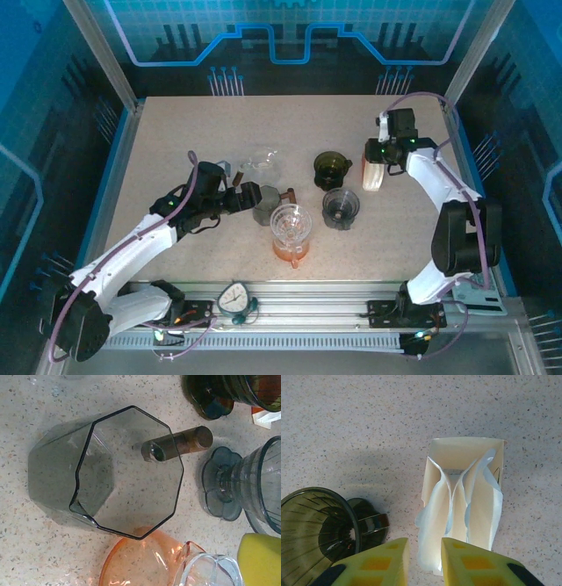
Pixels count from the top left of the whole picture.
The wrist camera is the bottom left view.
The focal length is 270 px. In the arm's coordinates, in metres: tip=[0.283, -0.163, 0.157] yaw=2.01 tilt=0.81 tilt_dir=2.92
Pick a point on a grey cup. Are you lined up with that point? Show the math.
Grey cup: pixel (116, 473)
Spot straight below the gripper: (9, 510)
Error right in the picture ≈ 0.040 m
Error up in the picture ≈ 0.028 m
Picture right, in the arm's axes = (cos(yaw), sin(yaw)) = (cos(2.01), sin(2.01)) = (-0.425, 0.905)
Picture up, in the arm's axes = (-sin(yaw), cos(yaw)) = (-0.905, -0.425)
Move = error right × picture right + error up × picture up = 0.040 × (-0.425, 0.905) + 0.028 × (-0.905, -0.425) = (-0.042, 0.024) m
New position = tip + move = (0.283, -0.163) + (-0.042, 0.024) = (0.241, -0.139) m
Distance to move = √((-0.042)² + 0.024²) = 0.048 m
Lined up (within 0.02 m)? 0.048 ≥ 0.02, so no
